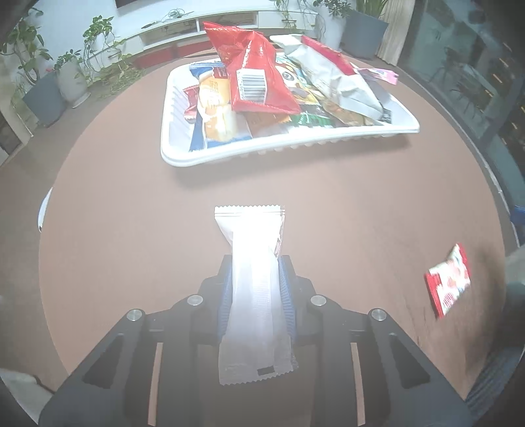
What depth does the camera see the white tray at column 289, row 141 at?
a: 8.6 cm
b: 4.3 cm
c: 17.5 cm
c
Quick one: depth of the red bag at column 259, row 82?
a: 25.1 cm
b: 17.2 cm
b
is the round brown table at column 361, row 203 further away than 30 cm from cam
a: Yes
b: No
b
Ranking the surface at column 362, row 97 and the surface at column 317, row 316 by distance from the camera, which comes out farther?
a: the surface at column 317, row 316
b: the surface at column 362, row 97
b
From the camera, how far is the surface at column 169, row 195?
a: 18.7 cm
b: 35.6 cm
a
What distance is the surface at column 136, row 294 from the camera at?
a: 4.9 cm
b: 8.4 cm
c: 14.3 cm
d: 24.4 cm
c
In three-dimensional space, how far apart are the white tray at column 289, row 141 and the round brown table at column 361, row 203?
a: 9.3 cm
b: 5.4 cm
a
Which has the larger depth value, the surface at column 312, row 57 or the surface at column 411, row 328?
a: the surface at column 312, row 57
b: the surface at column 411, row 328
a
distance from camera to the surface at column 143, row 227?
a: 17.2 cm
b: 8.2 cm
a
